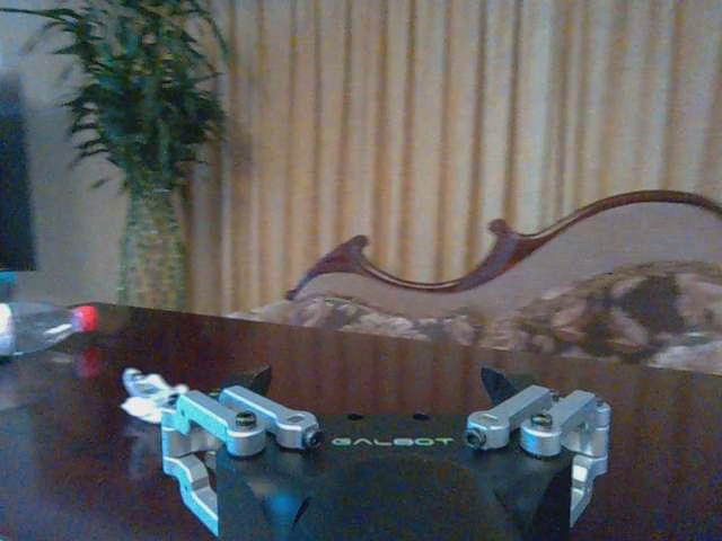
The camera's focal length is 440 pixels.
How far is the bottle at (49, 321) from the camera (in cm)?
53.2
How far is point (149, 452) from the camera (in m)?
0.316
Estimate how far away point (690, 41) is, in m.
1.843
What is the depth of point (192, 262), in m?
2.854
